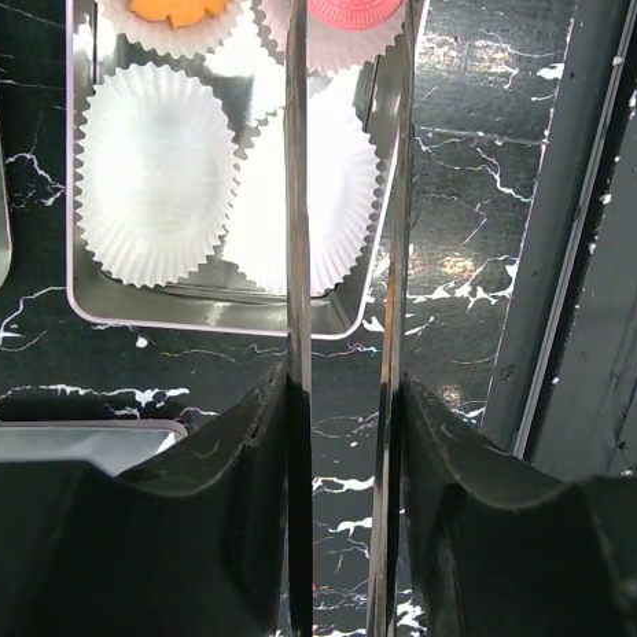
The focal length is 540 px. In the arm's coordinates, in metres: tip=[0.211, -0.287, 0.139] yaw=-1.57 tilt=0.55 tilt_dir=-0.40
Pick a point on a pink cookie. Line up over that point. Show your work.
Pink cookie: pixel (350, 4)
Where the gripper would land: (293, 263)
Gap right in the image: about 0.017 m
Gap up in the image: about 0.106 m
Image right, in the arm's axes = (cos(yaw), sin(yaw)) = (cos(-1.57), sin(-1.57)) = (0.001, -1.000)
Image up, in the arm's axes = (-sin(yaw), cos(yaw)) = (1.000, 0.001)
Move = gap right * image right + gap up * image up = 0.017 * (0.001, -1.000) + 0.106 * (1.000, 0.001) = (0.106, -0.017) m
Target = tip + move = (0.211, -0.287) + (0.106, -0.017) = (0.317, -0.304) m
Length of the move = sqrt(0.106^2 + (-0.017)^2) = 0.107 m
Already lined up (within 0.02 m)? 0.107 >= 0.02, so no
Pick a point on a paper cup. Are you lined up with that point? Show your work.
Paper cup: pixel (158, 162)
Where the gripper would land: (293, 263)
Gap right in the image: about -0.054 m
Gap up in the image: about 0.052 m
Image right, in the arm's axes = (cos(yaw), sin(yaw)) = (cos(-1.57), sin(-1.57)) = (0.001, -1.000)
Image up, in the arm's axes = (-sin(yaw), cos(yaw)) = (1.000, 0.001)
Move = gap right * image right + gap up * image up = -0.054 * (0.001, -1.000) + 0.052 * (1.000, 0.001) = (0.052, 0.054) m
Target = tip + move = (0.211, -0.287) + (0.052, 0.054) = (0.263, -0.233) m
Length of the move = sqrt(0.052^2 + 0.054^2) = 0.075 m
Lined up (within 0.02 m)? 0.075 >= 0.02, so no
